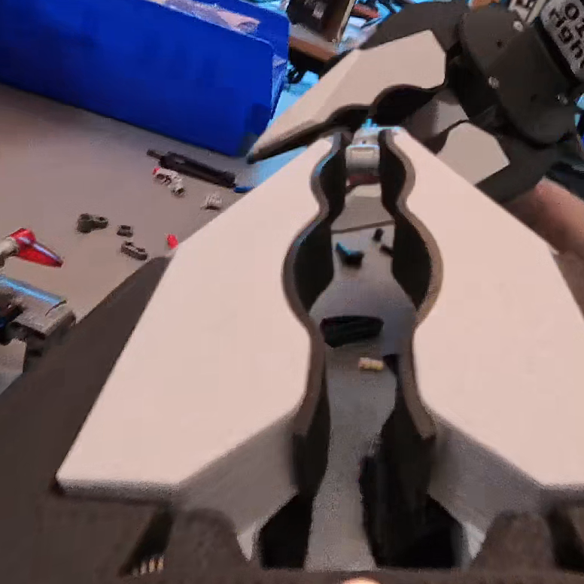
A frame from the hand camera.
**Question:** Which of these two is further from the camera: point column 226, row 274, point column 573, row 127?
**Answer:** Point column 573, row 127.

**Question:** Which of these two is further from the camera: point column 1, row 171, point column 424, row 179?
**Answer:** Point column 1, row 171.

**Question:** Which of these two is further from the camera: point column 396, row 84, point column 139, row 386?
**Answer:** Point column 396, row 84.

